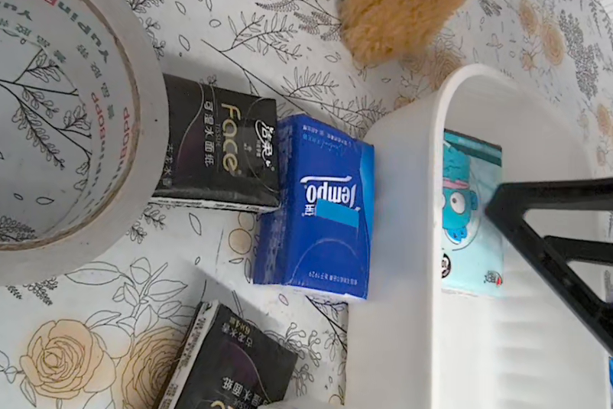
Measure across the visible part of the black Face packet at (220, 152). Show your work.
True size ≈ 4.7 cm
Opposite edges: (216, 208), (226, 89)
Size in pixels = √((226 − 216)² + (208 − 89)²) = 119 px
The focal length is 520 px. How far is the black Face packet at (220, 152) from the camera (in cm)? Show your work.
Distance from the camera = focal length × true size ÷ size in pixels = 520 × 4.7 ÷ 119 = 20.5 cm
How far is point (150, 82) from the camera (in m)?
0.173
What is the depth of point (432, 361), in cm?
21.1
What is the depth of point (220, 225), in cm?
23.5
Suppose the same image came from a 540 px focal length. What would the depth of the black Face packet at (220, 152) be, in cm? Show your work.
Distance from the camera = focal length × true size ÷ size in pixels = 540 × 4.7 ÷ 119 = 21.3 cm
